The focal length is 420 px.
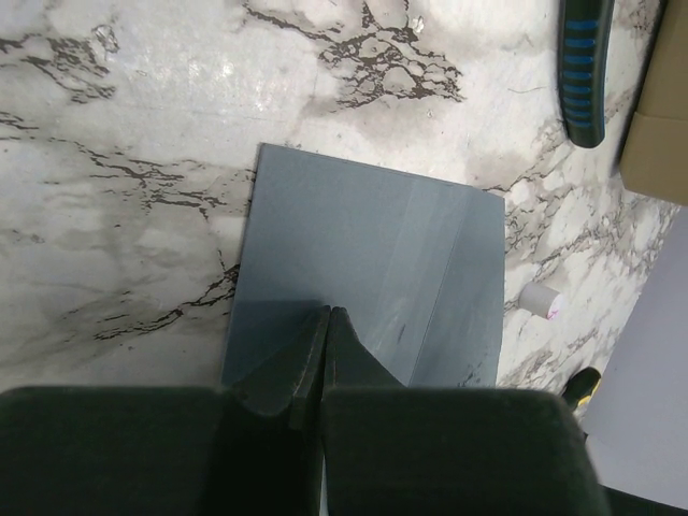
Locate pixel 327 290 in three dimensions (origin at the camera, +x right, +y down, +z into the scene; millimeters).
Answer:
(-7, 10, 149)

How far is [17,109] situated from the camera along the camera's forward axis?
0.077 meters

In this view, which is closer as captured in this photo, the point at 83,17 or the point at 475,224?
the point at 83,17

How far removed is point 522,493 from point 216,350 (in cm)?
11.3

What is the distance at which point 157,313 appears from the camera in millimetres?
111

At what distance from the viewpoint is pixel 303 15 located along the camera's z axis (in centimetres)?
10.7

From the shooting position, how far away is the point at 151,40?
0.087 meters

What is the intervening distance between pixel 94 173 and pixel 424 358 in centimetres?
17.0

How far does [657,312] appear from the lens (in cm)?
59.9

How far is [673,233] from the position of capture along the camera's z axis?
57.9cm

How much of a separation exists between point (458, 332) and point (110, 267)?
0.591 ft

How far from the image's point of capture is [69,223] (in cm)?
8.9

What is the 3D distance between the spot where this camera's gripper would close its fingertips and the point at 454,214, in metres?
0.077

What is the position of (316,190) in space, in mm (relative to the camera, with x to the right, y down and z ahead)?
(-10, -22, 130)

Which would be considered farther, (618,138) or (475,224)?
(618,138)

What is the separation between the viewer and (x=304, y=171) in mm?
125

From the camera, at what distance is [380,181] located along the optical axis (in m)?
0.148

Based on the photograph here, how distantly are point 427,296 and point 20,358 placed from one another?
0.150 m

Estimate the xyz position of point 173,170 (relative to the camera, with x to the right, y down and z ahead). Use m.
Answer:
(-0.041, -0.022, 0.100)

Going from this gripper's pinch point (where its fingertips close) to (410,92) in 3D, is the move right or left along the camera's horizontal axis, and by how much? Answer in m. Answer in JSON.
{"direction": "right", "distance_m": 0.028}

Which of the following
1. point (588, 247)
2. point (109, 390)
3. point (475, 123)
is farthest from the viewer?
point (588, 247)

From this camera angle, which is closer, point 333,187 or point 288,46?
point 288,46

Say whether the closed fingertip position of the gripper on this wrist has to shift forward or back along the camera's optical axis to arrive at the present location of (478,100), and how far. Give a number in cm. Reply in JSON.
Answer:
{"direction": "forward", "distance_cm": 2.1}

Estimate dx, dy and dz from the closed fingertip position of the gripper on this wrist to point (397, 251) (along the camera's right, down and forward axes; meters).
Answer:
(0.026, -0.024, 0.019)

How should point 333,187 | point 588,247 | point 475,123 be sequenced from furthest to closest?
point 588,247, point 475,123, point 333,187

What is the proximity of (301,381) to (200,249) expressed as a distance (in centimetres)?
5.0
